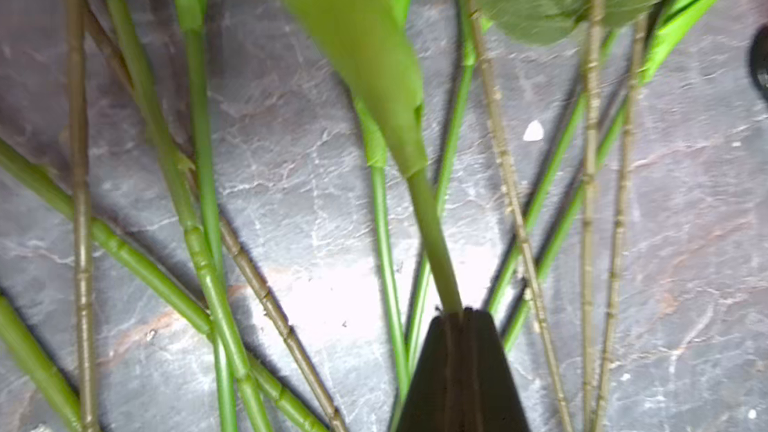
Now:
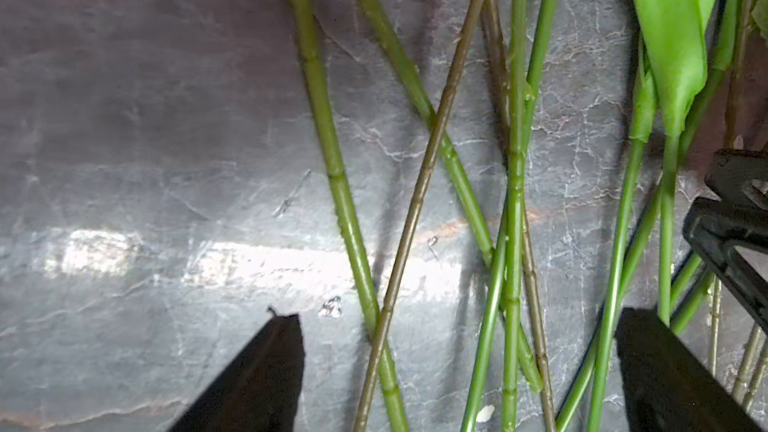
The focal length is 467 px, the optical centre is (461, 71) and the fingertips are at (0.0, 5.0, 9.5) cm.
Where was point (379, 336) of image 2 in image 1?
out of view
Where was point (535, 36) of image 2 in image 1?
[187, 100]
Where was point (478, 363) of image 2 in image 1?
out of view
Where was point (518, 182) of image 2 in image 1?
[201, 256]
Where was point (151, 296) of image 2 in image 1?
out of view
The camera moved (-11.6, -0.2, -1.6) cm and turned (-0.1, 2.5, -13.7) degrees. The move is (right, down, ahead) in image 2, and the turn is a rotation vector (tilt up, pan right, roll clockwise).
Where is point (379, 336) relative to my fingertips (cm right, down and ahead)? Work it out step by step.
In image 1: out of view, so can't triangulate
Depth by eye ~ 15.2 cm
Right of the camera ~ -2.6 cm
Down from the camera ~ 8.1 cm
Offset = (right, down, depth) - fingertips = (-2.6, 8.1, 15.2) - (0.0, 5.0, 9.5) = (-2.6, 3.1, 5.7) cm
Between the fingers? no
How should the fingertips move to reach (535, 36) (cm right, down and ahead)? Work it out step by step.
In image 1: (187, 100)
Lens distortion: small
With the camera's turn undone = (187, 100) rotated by (0.1, -2.5, 13.7) degrees = (160, 30)
Shift in x = 160 - 535 = -375 px
Pixels from centre = 160 - 461 = -301 px
Depth = (focal length * move right - pixels from centre * move ahead) / shift = (467 * (-11.6) - (-301) * (-1.6)) / (-375) = (-5417.2 - 481.6) / (-375) = -5898.8 / (-375) = 15.7 cm
Right of the camera = (x - centre x) * depth / focal length = (535 - 461) * 15.7 / 467 = 2.5 cm
Down from the camera = (y - centre y) * depth / focal length = (36 - 71) * 15.7 / 467 = -1.2 cm
Offset = (right, down, depth) - fingertips = (2.5, -1.2, 15.7) - (0.0, 5.0, 9.5) = (2.5, -6.2, 6.2) cm
Between the fingers? no
